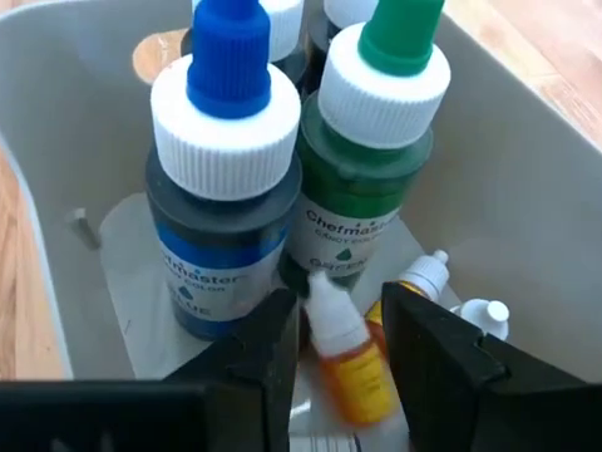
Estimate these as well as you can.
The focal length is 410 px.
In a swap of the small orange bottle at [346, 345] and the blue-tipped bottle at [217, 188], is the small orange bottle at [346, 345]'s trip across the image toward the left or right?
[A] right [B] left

B

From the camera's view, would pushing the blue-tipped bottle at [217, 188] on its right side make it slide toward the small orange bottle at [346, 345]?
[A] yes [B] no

B

